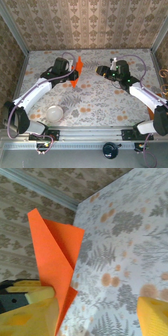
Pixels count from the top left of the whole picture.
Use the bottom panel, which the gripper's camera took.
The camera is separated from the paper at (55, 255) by 19.2 cm.
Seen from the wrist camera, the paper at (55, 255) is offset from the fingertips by 5.8 cm left.
